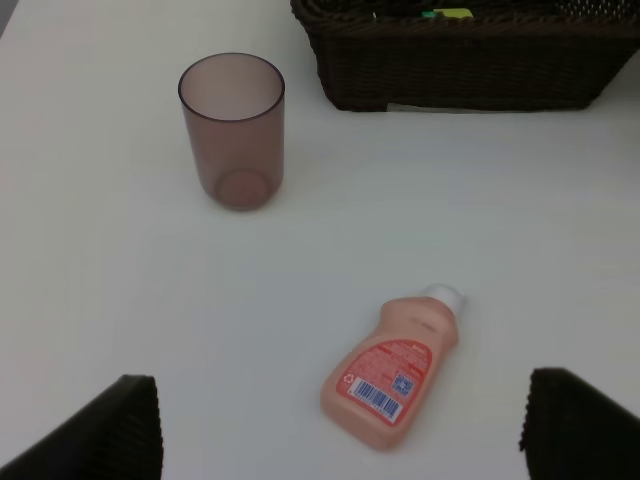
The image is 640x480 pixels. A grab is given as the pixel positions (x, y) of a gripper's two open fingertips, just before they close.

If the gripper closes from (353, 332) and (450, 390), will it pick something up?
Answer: Yes

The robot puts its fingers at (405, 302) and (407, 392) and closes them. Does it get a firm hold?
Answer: No

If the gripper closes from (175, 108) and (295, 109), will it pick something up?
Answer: Yes

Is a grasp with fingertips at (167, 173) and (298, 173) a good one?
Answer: No

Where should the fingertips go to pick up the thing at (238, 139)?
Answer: [[169, 122], [300, 113]]

